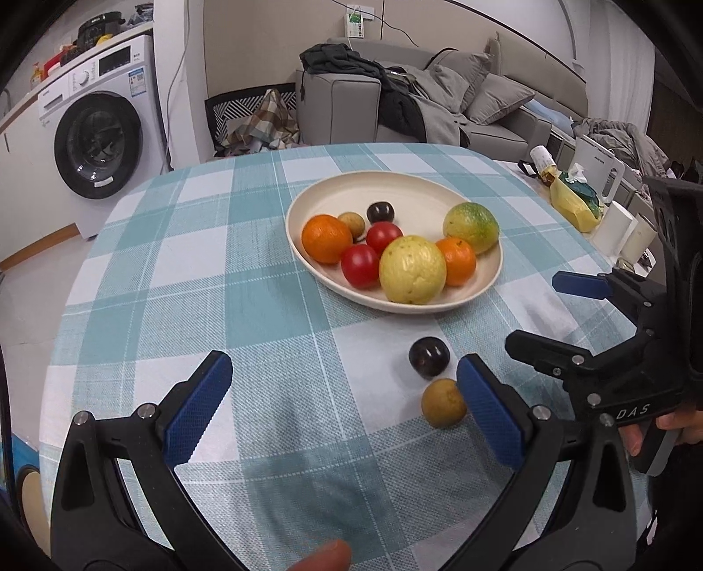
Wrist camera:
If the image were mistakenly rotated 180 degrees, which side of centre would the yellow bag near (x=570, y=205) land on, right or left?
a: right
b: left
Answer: b
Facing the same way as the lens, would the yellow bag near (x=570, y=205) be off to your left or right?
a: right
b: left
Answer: a
